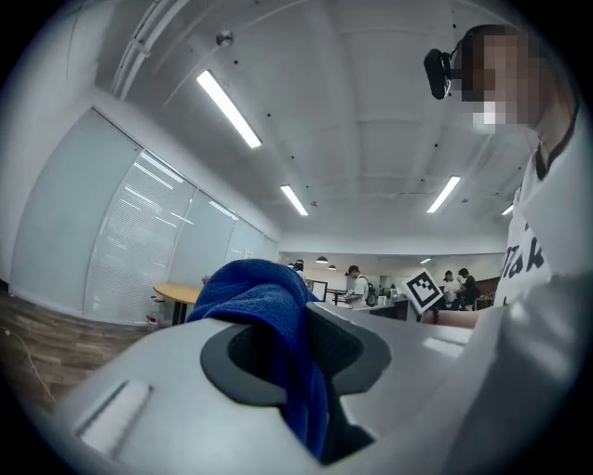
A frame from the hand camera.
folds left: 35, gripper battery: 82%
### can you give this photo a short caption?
a gripper's view of a bright open room, with bunched fabric between its jaws and people in the background.

### Which is farther away in this picture, the blue cloth at (271,322) or the surface at (235,208)?
the surface at (235,208)

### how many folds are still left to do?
there are 35 folds left.

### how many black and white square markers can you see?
there's one, over on the right side.

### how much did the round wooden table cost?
i can't tell the table's price from a photo.

